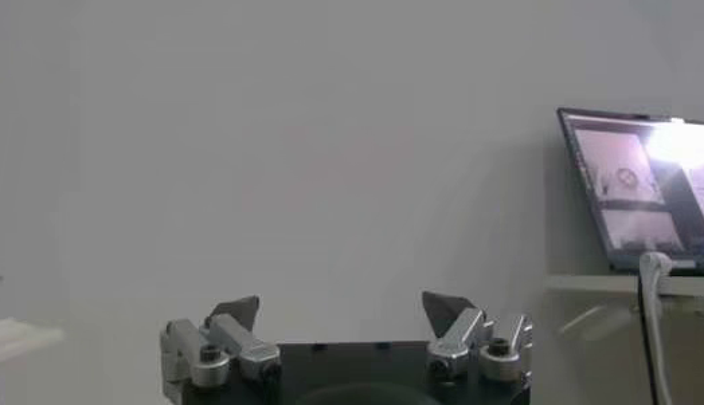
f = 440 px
(1) Looking at this photo, is point (427, 172) or point (136, 247) farther from where the picture was taken? Use a full sentence.
Solution: Of point (427, 172) and point (136, 247), the camera is farther from point (427, 172).
(2) Depth reading at point (574, 204) (centimeters)? Use a full sentence.
Solution: From the viewpoint of this photo, point (574, 204) is 69.9 cm away.
(3) How far from the camera would you say the laptop near (663, 188) is (centimeters)? Use a full sentence.
Solution: In this image, the depth of the laptop near (663, 188) is roughly 66.7 cm.
